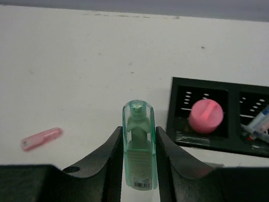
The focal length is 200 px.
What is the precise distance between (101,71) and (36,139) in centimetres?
21.3

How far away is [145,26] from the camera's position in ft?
1.838

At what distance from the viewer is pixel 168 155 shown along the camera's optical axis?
91mm

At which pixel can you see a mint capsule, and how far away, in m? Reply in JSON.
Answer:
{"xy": [139, 152], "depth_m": 0.146}

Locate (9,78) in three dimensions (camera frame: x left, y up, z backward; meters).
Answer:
(0.322, 0.057, -0.526)

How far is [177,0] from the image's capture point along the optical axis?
0.570 m

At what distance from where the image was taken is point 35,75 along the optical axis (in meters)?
0.523

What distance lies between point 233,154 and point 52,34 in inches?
21.80

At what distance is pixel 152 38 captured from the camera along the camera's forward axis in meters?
0.536

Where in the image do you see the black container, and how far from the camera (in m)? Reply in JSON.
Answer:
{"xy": [204, 140], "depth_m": 0.269}

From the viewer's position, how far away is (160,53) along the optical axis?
20.14 inches

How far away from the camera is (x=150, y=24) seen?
562mm

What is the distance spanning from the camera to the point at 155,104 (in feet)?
1.463

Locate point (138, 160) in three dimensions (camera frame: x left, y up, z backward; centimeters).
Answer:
(-0.3, -4.4, -14.9)

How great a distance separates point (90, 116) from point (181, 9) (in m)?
0.405

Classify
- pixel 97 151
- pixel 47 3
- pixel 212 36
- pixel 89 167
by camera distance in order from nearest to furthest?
pixel 89 167
pixel 97 151
pixel 212 36
pixel 47 3

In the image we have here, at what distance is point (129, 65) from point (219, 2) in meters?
0.309

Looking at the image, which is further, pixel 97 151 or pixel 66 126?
pixel 66 126

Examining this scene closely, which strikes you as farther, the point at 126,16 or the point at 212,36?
the point at 126,16
